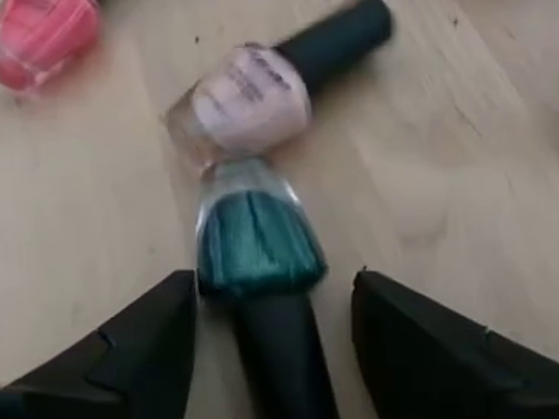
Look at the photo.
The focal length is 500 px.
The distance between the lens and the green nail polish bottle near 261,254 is 0.08m.
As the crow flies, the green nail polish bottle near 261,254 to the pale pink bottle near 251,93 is 0.03m.
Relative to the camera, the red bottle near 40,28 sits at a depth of 0.09m.
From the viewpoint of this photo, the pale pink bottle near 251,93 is 0.09m away.
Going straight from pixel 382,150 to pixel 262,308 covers 0.04m.
